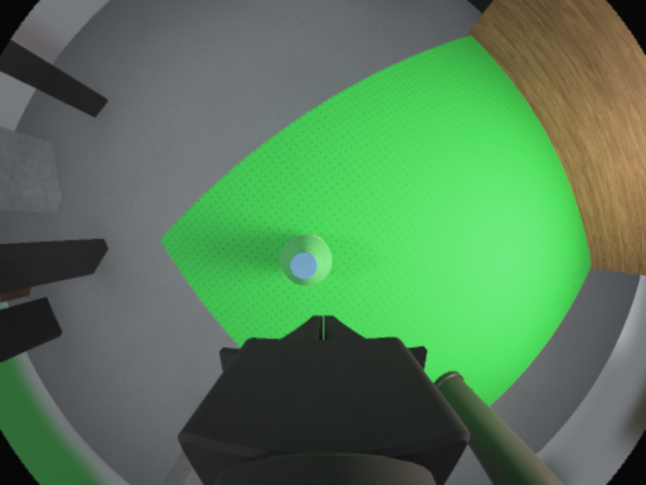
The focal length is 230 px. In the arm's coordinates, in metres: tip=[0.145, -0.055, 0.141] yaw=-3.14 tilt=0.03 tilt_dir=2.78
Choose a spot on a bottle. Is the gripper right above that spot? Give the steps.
Bottle: pixel (305, 260)
Where the gripper would land: (319, 279)
Gap right in the image: about -0.016 m
Gap up in the image: about 0.030 m
Image right, in the arm's axes = (cos(yaw), sin(yaw)) = (cos(-3.14), sin(-3.14)) = (-1.000, -0.002)
Image up, in the arm's axes = (-sin(yaw), cos(yaw)) = (0.002, -1.000)
Move = gap right * image right + gap up * image up = -0.016 * (-1.000, -0.002) + 0.030 * (0.002, -1.000) = (0.016, -0.030) m
Target = tip + move = (0.145, -0.055) + (0.016, -0.030) = (0.161, -0.085) m
Distance to move = sqrt(0.016^2 + (-0.030)^2) = 0.034 m
Lined up (within 0.02 m)? 0.034 >= 0.02, so no
